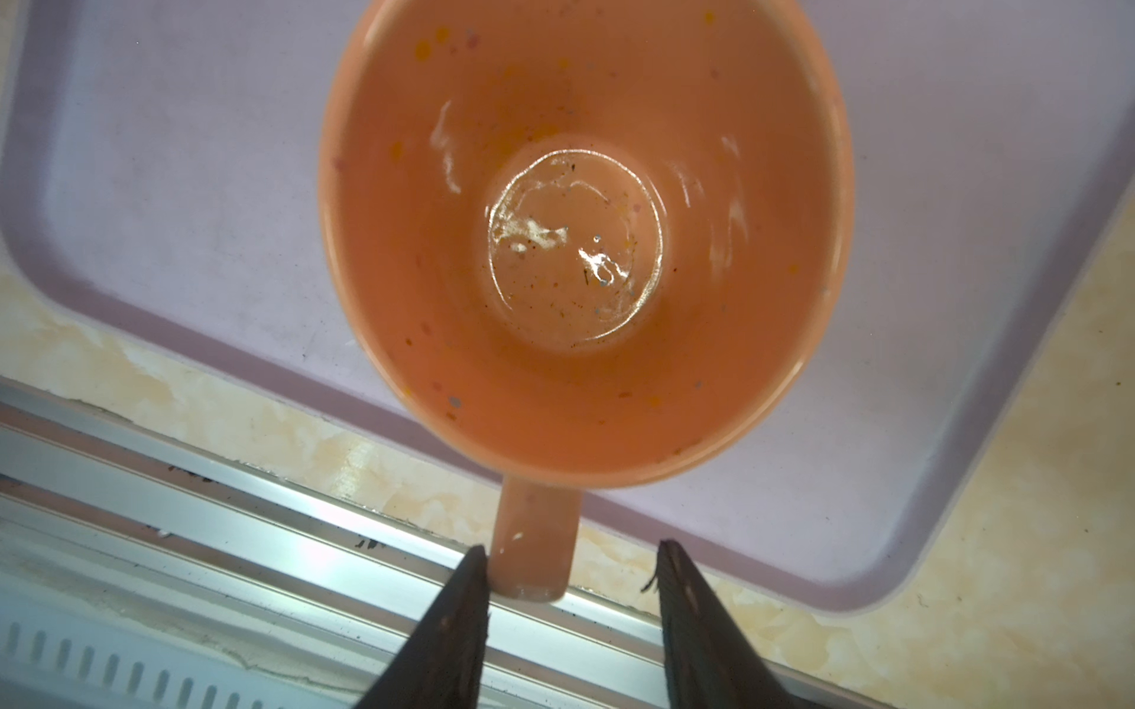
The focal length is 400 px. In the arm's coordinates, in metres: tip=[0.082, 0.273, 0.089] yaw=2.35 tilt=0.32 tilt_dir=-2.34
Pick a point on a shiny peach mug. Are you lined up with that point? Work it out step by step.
Shiny peach mug: pixel (584, 246)
Spot straight below the gripper: (568, 565)
Gap right in the picture ≈ 0.006 m
Gap up in the picture ≈ 0.074 m
Picture right, in the arm's axes = (cos(yaw), sin(yaw)) = (cos(2.35), sin(2.35)) = (-0.703, 0.711)
Picture up, in the arm's axes = (-sin(yaw), cos(yaw)) = (-0.711, -0.703)
Move = gap right × picture right + gap up × picture up = 0.006 × (-0.703, 0.711) + 0.074 × (-0.711, -0.703) = (-0.057, -0.048) m
Goal = tip + move = (0.082, 0.273) + (-0.057, -0.048) = (0.025, 0.225) m
Distance to move = √((-0.057)² + (-0.048)²) = 0.075 m
Lined up (within 0.02 m)? 0.075 ≥ 0.02, so no
